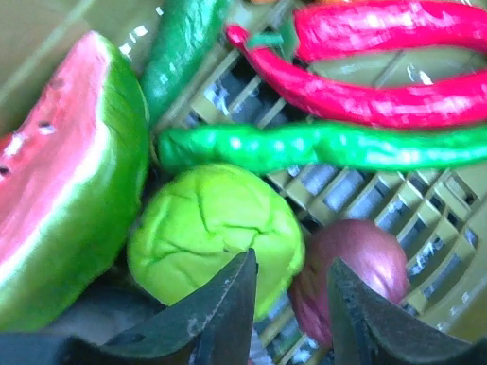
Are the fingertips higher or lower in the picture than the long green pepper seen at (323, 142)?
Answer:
Lower.
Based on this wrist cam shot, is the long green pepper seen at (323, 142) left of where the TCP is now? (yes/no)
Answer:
No.
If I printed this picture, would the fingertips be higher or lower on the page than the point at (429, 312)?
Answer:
Higher.
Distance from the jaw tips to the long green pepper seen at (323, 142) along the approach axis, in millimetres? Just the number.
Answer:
68
